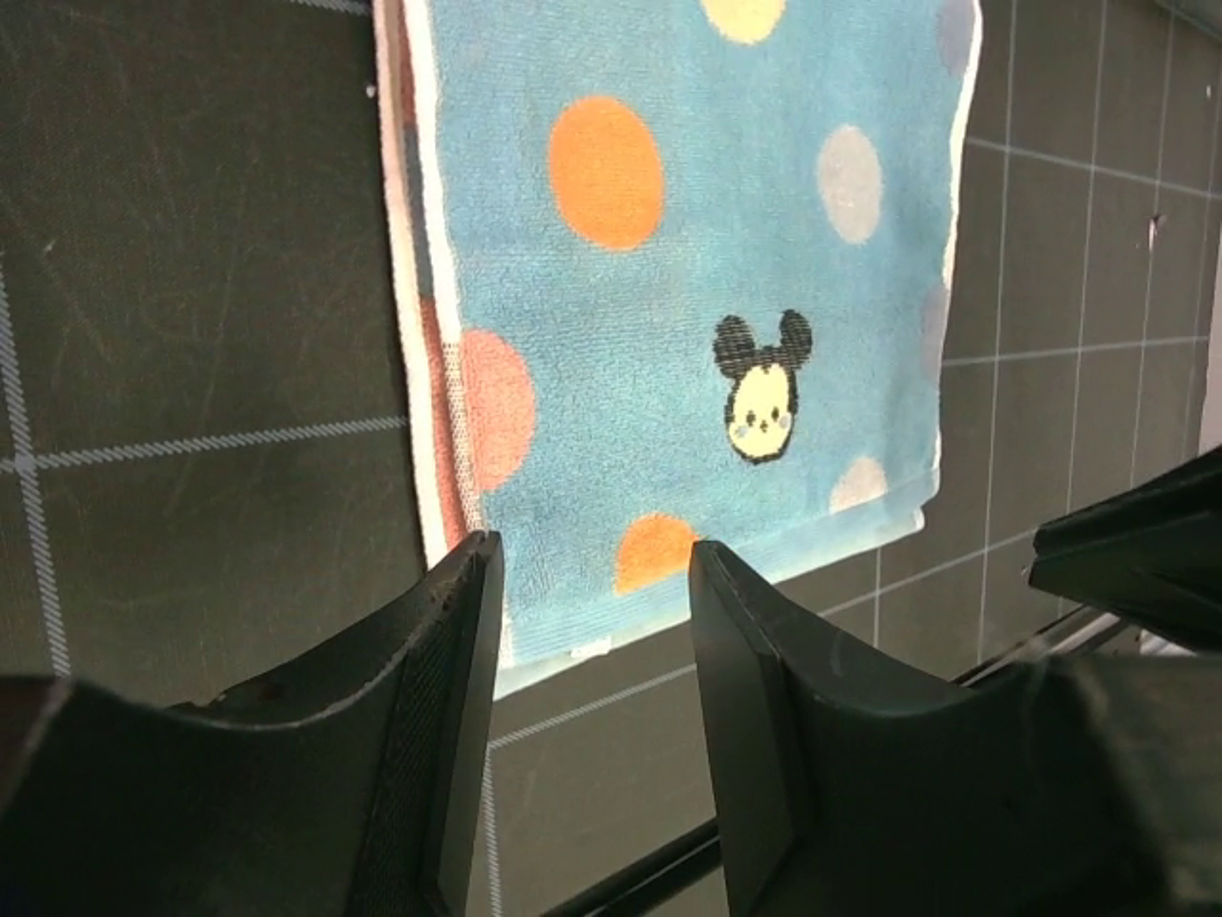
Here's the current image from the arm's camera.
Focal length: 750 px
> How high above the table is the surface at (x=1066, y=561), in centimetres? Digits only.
9
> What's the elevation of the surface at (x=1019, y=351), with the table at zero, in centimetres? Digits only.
0
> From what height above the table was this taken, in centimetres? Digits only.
21
